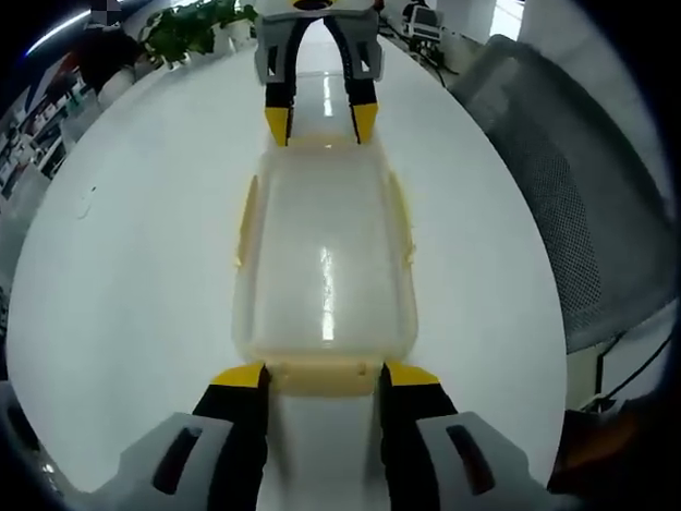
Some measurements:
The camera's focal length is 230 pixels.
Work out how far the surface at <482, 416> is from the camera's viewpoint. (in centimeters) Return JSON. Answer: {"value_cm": 10.2}
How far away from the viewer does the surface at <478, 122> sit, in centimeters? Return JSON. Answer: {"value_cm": 29.1}
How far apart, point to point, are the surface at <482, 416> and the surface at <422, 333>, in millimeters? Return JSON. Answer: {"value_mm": 78}
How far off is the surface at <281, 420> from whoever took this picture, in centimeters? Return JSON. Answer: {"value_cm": 10.5}
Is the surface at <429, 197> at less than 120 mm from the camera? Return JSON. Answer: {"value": false}
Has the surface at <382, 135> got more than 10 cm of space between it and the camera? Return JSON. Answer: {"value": true}
